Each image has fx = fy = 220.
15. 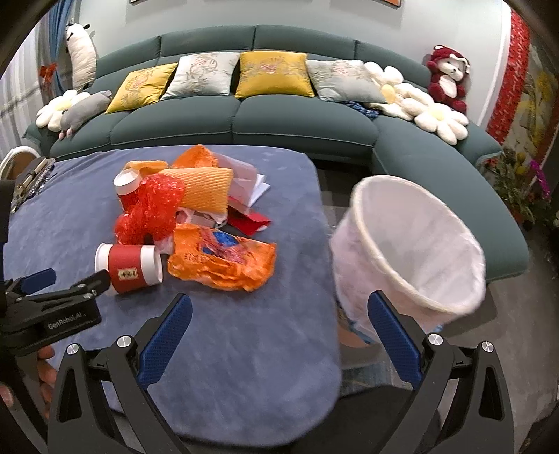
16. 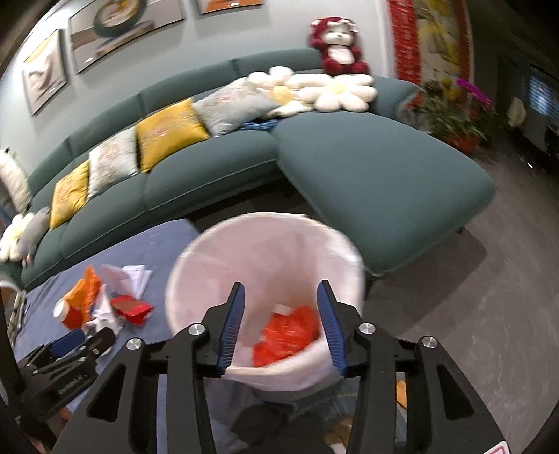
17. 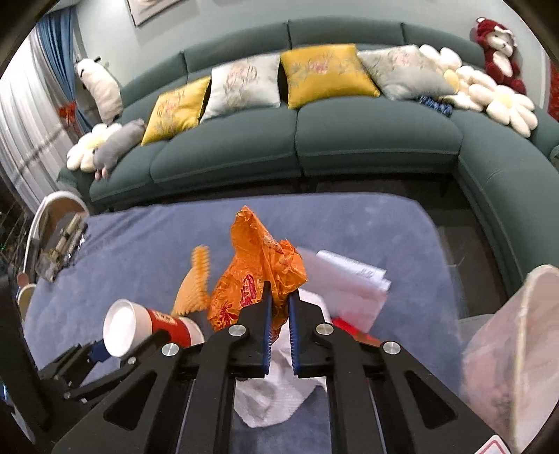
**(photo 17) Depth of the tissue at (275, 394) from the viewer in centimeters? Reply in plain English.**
Relative to the camera, the tissue at (275, 394) sits at a depth of 17.2 cm.

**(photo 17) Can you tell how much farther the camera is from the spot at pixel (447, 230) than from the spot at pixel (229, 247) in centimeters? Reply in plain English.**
The spot at pixel (447, 230) is more remote from the camera than the spot at pixel (229, 247) by 39.8 cm.

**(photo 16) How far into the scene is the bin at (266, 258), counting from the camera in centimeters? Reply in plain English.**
The bin at (266, 258) lies at roughly 39.5 cm from the camera.

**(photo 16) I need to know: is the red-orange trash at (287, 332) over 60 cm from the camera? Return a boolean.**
False

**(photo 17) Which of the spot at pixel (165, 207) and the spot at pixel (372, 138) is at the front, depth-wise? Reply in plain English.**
For the spot at pixel (165, 207) versus the spot at pixel (372, 138), closer to the camera is the spot at pixel (165, 207).

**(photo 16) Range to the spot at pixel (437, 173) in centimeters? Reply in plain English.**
The distance from the camera to the spot at pixel (437, 173) is 57.6 cm.

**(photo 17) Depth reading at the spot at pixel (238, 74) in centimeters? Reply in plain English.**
The depth of the spot at pixel (238, 74) is 87.9 cm.

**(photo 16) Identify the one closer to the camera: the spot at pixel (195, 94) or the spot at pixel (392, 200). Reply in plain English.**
Comparing the spot at pixel (195, 94) and the spot at pixel (392, 200), the smaller distance from the camera belongs to the spot at pixel (392, 200).

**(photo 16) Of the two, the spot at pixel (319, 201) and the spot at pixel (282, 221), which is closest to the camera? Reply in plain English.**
When the spot at pixel (319, 201) and the spot at pixel (282, 221) are compared by distance to the camera, the closer is the spot at pixel (282, 221).

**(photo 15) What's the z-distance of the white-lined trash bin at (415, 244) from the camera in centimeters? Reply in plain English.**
The camera is separated from the white-lined trash bin at (415, 244) by 37.7 cm.

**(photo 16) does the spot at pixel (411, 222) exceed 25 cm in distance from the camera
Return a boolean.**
True

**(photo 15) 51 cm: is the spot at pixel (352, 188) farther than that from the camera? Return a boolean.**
True

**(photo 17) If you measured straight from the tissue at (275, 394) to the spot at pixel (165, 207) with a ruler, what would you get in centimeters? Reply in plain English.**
The real-world distance between the tissue at (275, 394) and the spot at pixel (165, 207) is approximately 46.2 cm.

